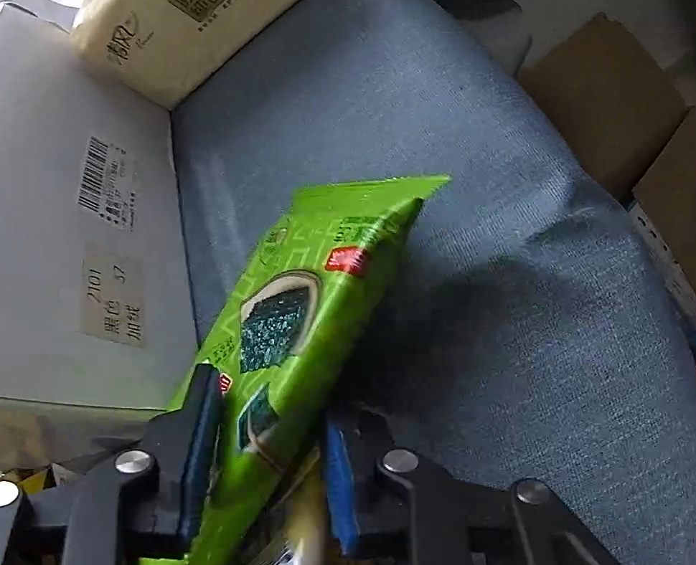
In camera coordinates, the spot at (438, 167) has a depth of 5.5 in.
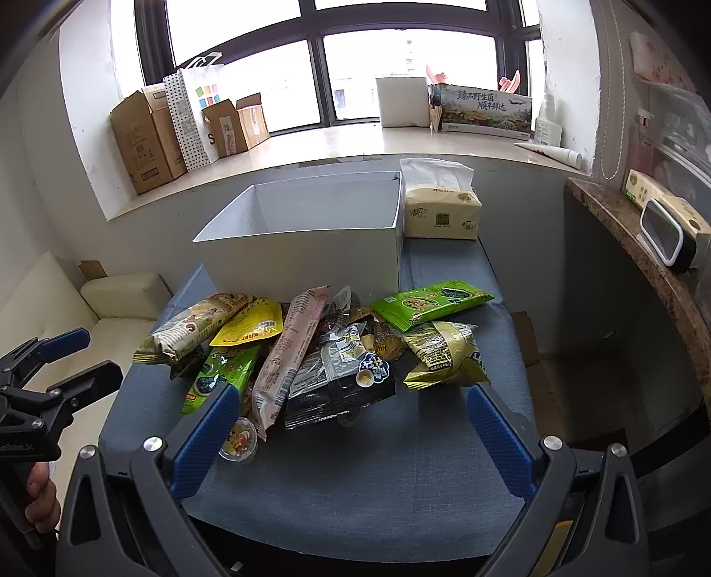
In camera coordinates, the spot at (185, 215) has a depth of 24.8 in.
